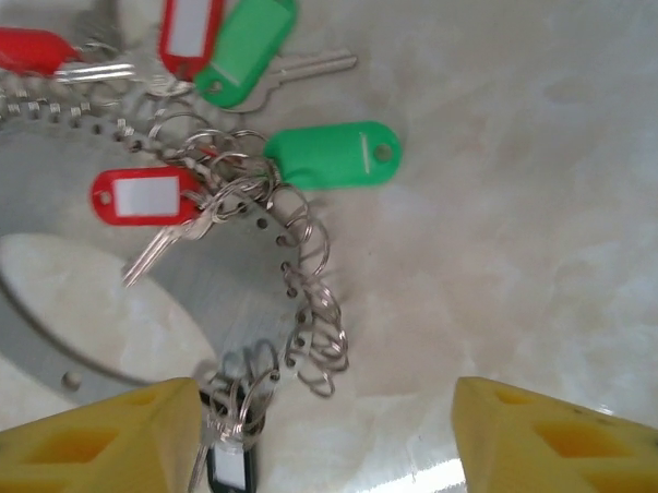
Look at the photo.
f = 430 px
<question>Suppose a coordinate system puts the green tag @ (359, 154) at a higher x than the red-tagged key @ (194, 4). Toward which image side, right or left, does x increase?</question>
<answer>right</answer>
<question>To drag the red tag @ (20, 50) toward the centre of the photo, which way should it be pulled, left or right?</question>
<answer>right</answer>
<question>Is the horizontal gap from the red tag @ (20, 50) to the left edge bigger than half the image width?</question>
<answer>no</answer>
<question>If the red-tagged key @ (194, 4) were exchanged with the green tag @ (359, 154), would the red-tagged key @ (194, 4) have to travel rightward in the camera's view?</question>
<answer>yes</answer>
<question>After turning the picture upside down, would the silver key @ (288, 68) end up nearer the bottom edge than the green tag @ (359, 154)?</question>
<answer>yes</answer>
